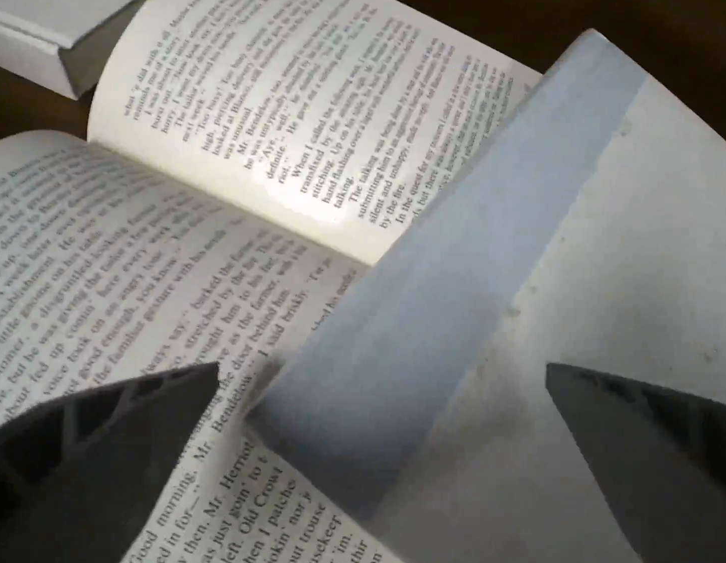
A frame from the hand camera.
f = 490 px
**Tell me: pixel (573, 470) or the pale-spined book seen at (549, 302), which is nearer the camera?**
pixel (573, 470)

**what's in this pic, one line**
A wrist-camera view of an open book partly covered by a pale, book-like item with a blue-grey band, with dark gripper fingers on both sides.

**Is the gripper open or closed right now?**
It's open, with a wide gap between the fingers.

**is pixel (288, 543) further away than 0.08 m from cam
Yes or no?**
yes

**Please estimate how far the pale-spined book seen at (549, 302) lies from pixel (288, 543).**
roughly 0.102 m

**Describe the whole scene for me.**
An open book with printed text lies on a dark brown surface, and a pale item with a blue-grey band along its edge, probably another book, rests across it. Part of another white object, which looks like a closed book, shows in the top left corner. Two dark gripper fingers come in from the lower left and lower right.

